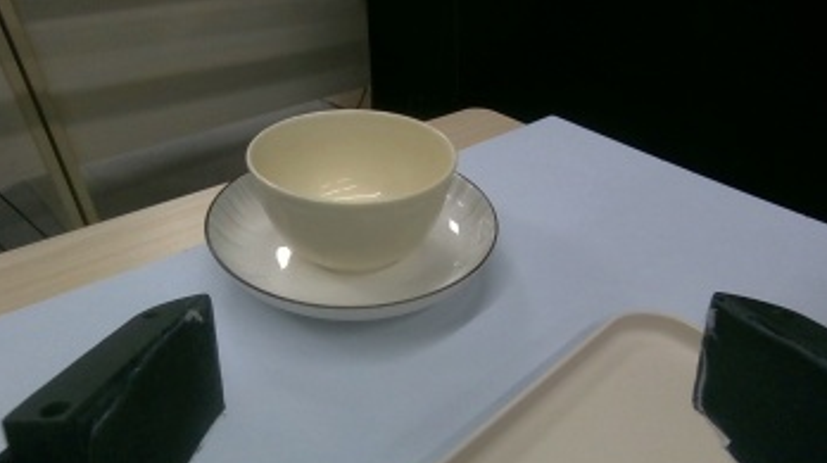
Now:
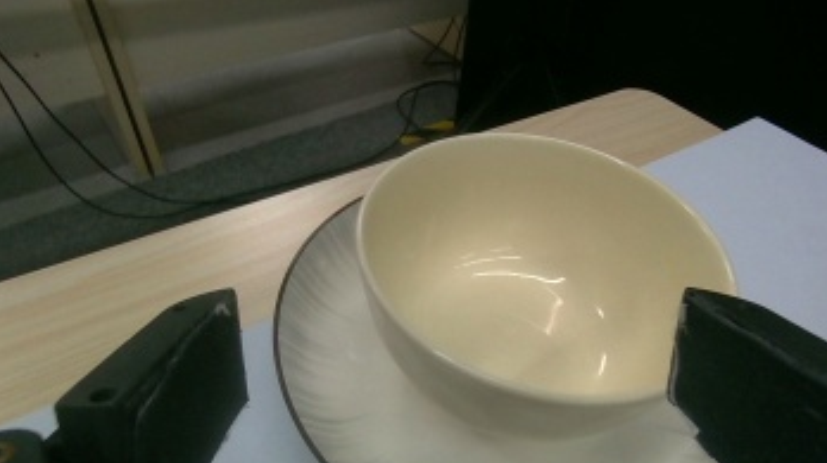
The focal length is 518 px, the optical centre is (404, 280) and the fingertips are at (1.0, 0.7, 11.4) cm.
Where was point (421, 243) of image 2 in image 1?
[295, 179]
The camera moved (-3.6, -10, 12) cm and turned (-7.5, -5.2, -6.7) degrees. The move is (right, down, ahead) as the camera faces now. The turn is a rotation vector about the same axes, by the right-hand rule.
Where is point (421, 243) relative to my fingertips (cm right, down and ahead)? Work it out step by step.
In image 1: (295, 179)
Lens distortion: small
Without the rotation = (295, 179) rotated by (7.5, 5.2, 6.7) degrees = (357, 99)
Shift in y = 99 - 243 = -144 px
Pixels from centre = 99 - 280 = -181 px
Depth = (focal length * move down - pixels from centre * move ahead) / shift = (518 * (-10) - (-181) * 12) / (-144) = (-5180 - (-2172)) / (-144) = -3008 / (-144) = 20.9 cm
Right of the camera = (x - centre x) * depth / focal length = (421 - 404) * 20.9 / 518 = 0.7 cm
Down from the camera = (y - centre y) * depth / focal length = (243 - 280) * 20.9 / 518 = -1.5 cm
From the fingertips = (right, down, depth) - fingertips = (0.7, -1.5, 20.9) - (1.0, 0.7, 11.4) = (-0.3, -2.2, 9.5) cm
Between the fingers? no
